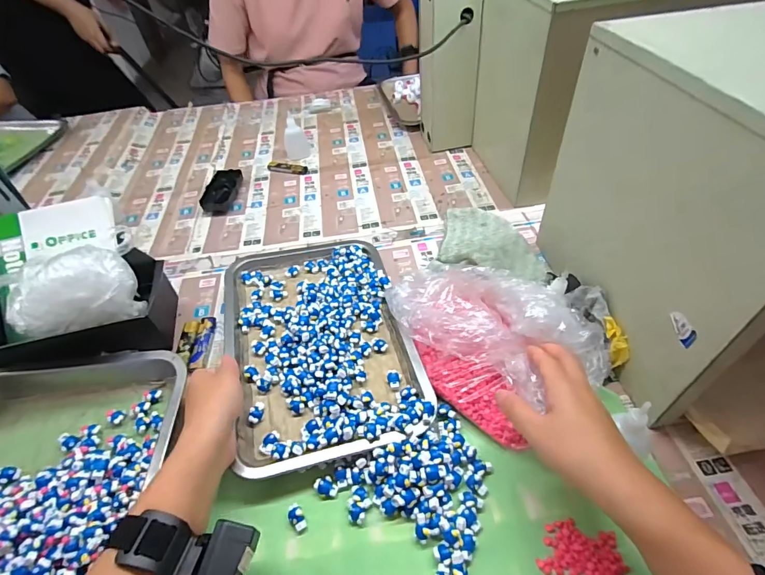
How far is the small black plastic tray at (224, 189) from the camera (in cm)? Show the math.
Endpoints: (233, 169), (211, 214)
Actual span ≈ 9.2 cm
Span in the image = √((233 − 211)² + (214 − 169)²) = 50 px
Focal length ≈ 400 px
Depth = focal length × actual span / span in the image = 400 × 9.2 / 50 = 73.6 cm
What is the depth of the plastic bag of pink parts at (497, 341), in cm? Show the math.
Endpoints: (392, 285), (524, 447)
Actual span ≈ 22.9 cm
Span in the image = √((524 − 392)² + (447 − 285)²) = 209 px
Depth = focal length × actual span / span in the image = 400 × 22.9 / 209 = 43.8 cm
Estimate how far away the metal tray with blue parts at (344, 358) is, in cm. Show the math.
Endpoints: (330, 243), (330, 461)
Actual span ≈ 26.4 cm
Span in the image = 461 − 243 = 218 px
Depth = focal length × actual span / span in the image = 400 × 26.4 / 218 = 48.4 cm
